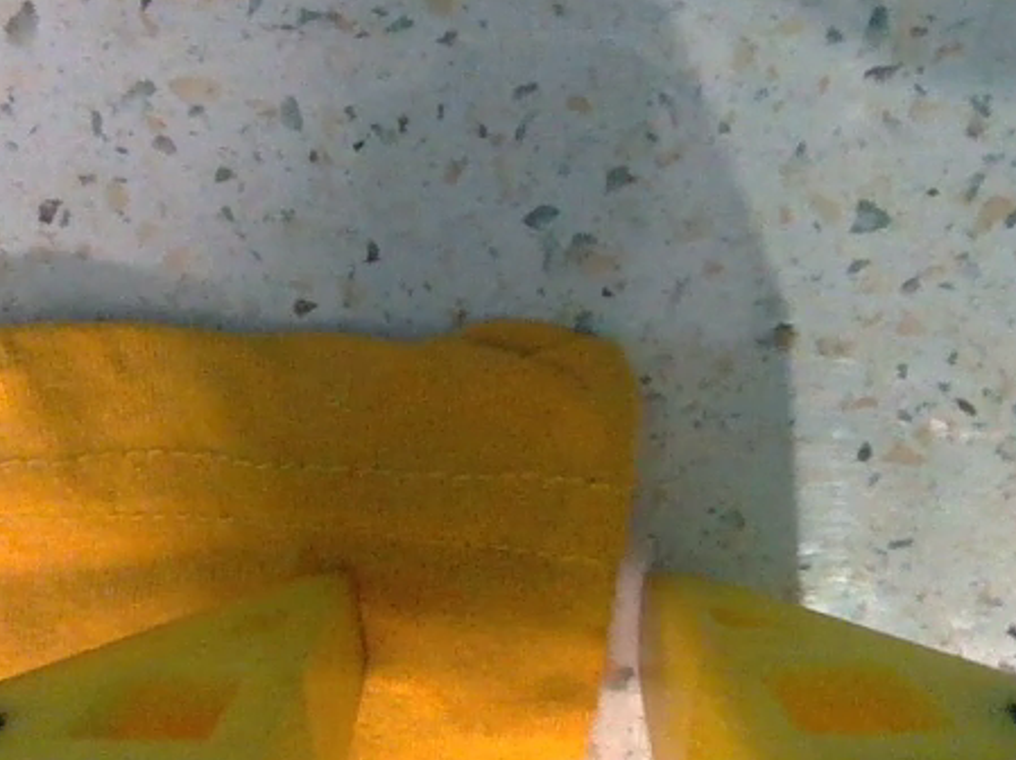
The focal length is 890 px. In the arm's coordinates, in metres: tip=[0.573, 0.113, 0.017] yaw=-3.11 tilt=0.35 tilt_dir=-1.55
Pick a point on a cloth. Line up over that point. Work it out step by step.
Cloth: pixel (10, 498)
Going straight down, the gripper lands at: (496, 616)
Offset right in the image: about -0.050 m
Offset up in the image: about 0.014 m
Image right, in the arm's axes = (cos(yaw), sin(yaw)) = (cos(-3.11), sin(-3.11)) = (-1.000, -0.032)
Image up, in the arm's axes = (-sin(yaw), cos(yaw)) = (0.032, -1.000)
Move = offset right * image right + offset up * image up = -0.050 * (-1.000, -0.032) + 0.014 * (0.032, -1.000) = (0.050, -0.012) m
Target = tip + move = (0.573, 0.113) + (0.050, -0.012) = (0.623, 0.101) m
Length of the move = sqrt(0.050^2 + (-0.012)^2) = 0.051 m
Lined up already (within 0.02 m)? 0.051 >= 0.02, so no
